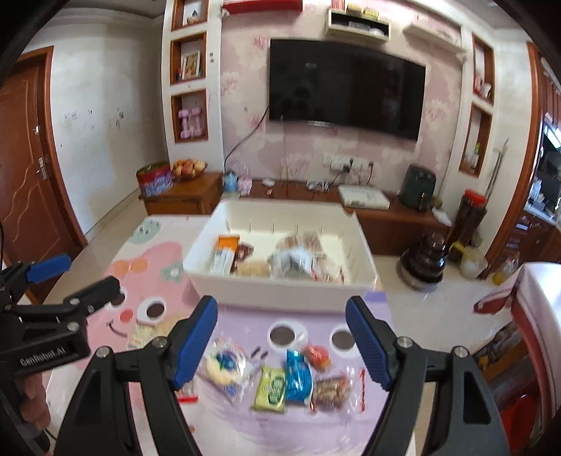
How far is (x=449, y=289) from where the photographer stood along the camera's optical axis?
3.937 ft

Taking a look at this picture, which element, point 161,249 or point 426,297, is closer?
point 161,249

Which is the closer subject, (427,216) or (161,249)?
(161,249)

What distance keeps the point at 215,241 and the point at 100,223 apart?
2.193 m

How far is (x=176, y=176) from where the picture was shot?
4.313ft

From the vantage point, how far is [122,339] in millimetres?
287

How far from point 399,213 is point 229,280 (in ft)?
4.376

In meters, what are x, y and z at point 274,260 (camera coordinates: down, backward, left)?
(0.032, -0.373, 0.012)

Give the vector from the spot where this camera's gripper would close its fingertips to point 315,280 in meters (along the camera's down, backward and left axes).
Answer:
(0.026, -0.212, -0.054)

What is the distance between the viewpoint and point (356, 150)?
1.409 metres

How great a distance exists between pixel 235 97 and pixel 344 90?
2.465 ft

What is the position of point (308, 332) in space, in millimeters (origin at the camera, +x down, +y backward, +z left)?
(150, -333, -45)

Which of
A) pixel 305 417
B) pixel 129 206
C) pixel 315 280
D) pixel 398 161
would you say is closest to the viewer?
pixel 305 417

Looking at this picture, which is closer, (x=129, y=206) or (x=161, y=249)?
(x=161, y=249)

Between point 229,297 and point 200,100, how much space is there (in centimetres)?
152.2

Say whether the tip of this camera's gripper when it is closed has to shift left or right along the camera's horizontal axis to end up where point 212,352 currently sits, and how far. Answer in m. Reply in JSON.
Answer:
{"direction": "left", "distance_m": 0.099}

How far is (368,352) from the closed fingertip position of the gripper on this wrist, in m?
0.066

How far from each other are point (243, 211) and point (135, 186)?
8.469ft

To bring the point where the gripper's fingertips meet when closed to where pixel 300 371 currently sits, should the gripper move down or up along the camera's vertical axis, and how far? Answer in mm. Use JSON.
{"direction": "down", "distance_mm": 136}

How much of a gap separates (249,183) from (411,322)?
139.6 centimetres

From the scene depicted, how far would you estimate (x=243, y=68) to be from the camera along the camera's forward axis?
1103 millimetres

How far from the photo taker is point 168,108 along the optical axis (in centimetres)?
118.5

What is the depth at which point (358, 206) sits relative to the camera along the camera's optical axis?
130.8 centimetres

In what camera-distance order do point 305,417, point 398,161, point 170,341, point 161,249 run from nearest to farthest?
point 170,341
point 305,417
point 161,249
point 398,161

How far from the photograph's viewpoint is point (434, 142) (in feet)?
4.079

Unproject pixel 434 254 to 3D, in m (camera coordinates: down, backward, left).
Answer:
(0.082, -1.100, -0.965)

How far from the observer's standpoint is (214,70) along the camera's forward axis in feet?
3.401
